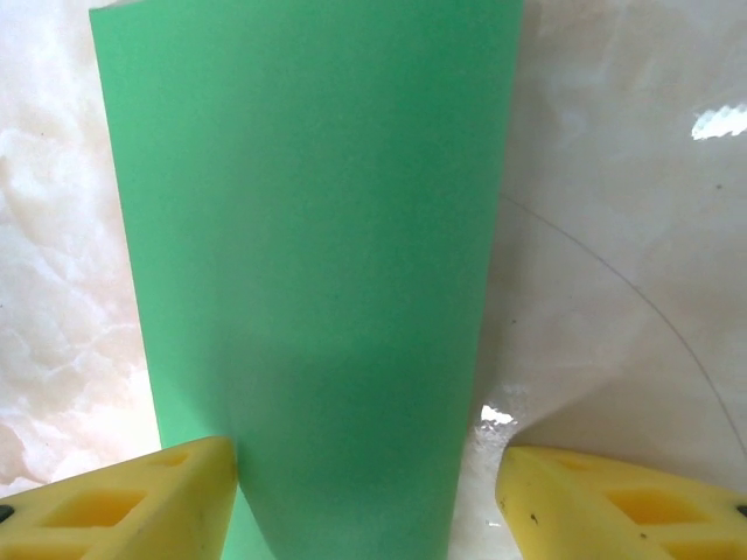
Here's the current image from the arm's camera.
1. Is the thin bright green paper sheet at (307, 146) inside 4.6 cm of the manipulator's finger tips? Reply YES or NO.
NO
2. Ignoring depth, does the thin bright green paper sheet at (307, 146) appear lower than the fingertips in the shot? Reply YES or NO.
NO
